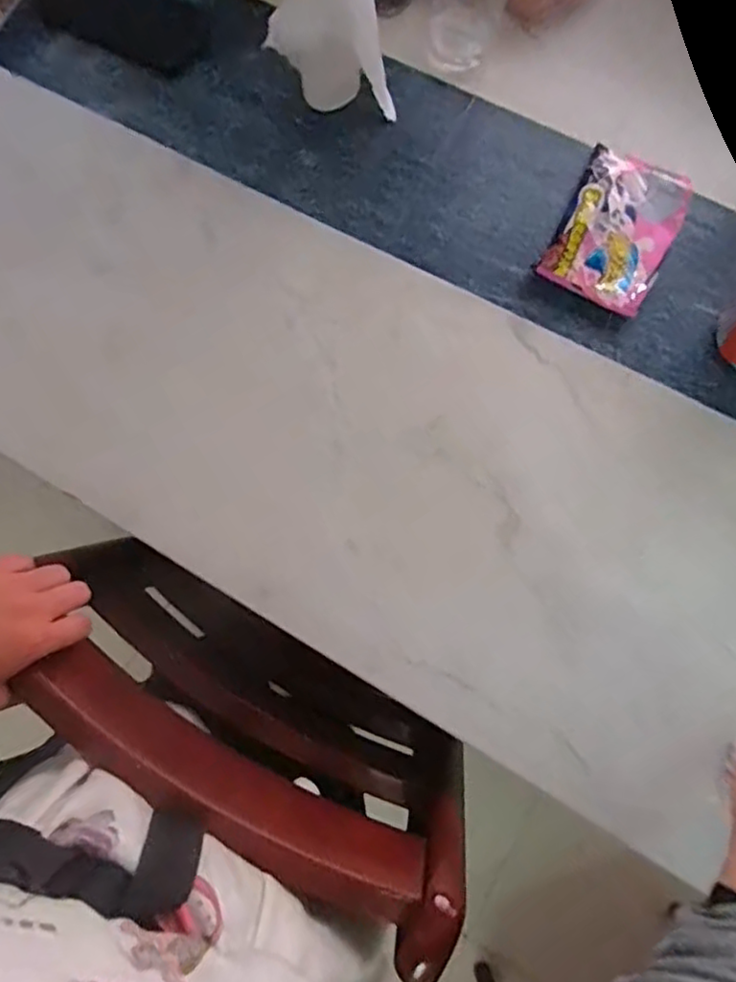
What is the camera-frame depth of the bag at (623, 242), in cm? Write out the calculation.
Edge pixels: (652, 165), (585, 299)
Actual size across the line of sight ≈ 13.7 cm
Apparent size = √((652 - 585)² + (299 - 165)²) = 150 px
Focal length ≈ 640 px
Depth = focal length · actual size / apparent size = 640 · 13.7 / 150 = 58.5 cm
